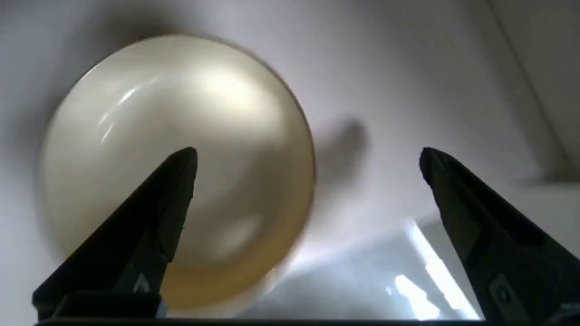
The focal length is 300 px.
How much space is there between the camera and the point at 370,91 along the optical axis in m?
0.190

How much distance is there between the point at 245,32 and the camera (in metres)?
0.189

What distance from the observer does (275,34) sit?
19.0 centimetres
